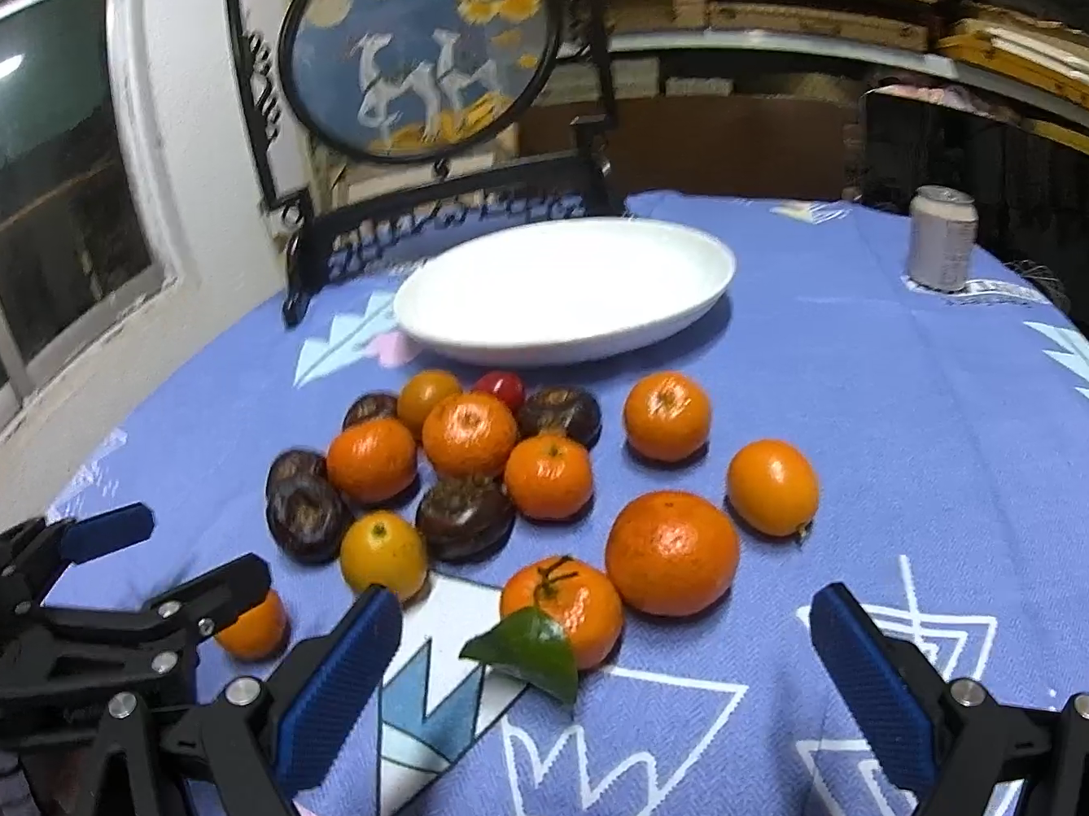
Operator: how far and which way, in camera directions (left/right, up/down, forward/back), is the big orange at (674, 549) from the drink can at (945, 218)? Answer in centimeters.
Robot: 27.3 left, 22.7 down and 17.4 back
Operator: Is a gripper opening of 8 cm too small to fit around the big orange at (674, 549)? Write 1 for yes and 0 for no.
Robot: 0
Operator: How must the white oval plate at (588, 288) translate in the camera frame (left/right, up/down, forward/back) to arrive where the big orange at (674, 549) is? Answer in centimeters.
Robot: 3.5 right, 15.7 down and 23.6 back
